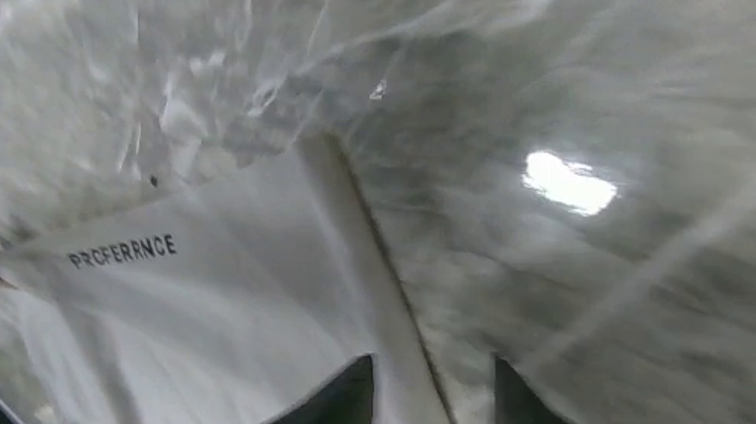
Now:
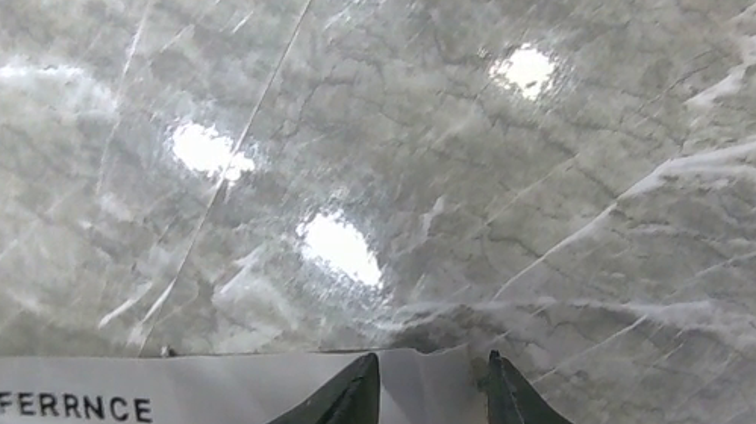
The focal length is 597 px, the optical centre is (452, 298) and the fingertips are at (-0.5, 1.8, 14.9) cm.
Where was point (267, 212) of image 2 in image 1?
[166, 42]
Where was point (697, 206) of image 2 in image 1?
out of view
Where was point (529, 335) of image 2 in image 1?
[337, 85]
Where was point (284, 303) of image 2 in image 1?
[195, 116]
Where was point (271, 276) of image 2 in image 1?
[182, 95]
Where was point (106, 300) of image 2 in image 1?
[116, 150]
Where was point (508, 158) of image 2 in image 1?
out of view
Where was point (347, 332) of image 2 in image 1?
[234, 127]
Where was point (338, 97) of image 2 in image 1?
out of view
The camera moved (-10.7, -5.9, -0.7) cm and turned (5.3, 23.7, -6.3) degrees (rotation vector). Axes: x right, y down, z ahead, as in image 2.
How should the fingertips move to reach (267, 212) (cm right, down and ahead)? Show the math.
Same point in image 1: (166, 42)
Lens distortion: small
Corrected for the turn = (166, 42) rotated by (-5.3, -23.7, 6.3) degrees = (-171, -25)
Shift in x = -171 - 267 = -438 px
Pixels from centre = -171 - 452 = -623 px
Depth = (focal length × move right - pixels from centre × move ahead) / shift = (597 × (-10.7) - (-623) × (-0.7)) / (-438) = (-6387.9 - 436.1) / (-438) = -6824 / (-438) = 15.6 cm
Right of the camera = (x - centre x) × depth / focal length = (267 - 452) × 15.6 / 597 = -4.8 cm
Down from the camera = (y - centre y) × depth / focal length = (212 - 298) × 15.6 / 597 = -2.2 cm
From the fingertips = (right, down, depth) - fingertips = (-4.8, -2.2, 15.6) - (-0.5, 1.8, 14.9) = (-4.3, -4.0, 0.7) cm
Between the fingers? no
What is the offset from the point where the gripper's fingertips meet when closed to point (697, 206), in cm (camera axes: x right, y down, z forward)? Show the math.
Same point in image 1: out of view, so can't triangulate
Estimated depth ≈ 13.2 cm
Right of the camera = (x - centre x) × depth / focal length = (697 - 452) × 13.2 / 597 = 5.4 cm
Down from the camera = (y - centre y) × depth / focal length = (206 - 298) × 13.2 / 597 = -2.0 cm
From the fingertips = (right, down, depth) - fingertips = (5.4, -2.0, 13.2) - (-0.5, 1.8, 14.9) = (5.9, -3.8, -1.7) cm
Between the fingers? no
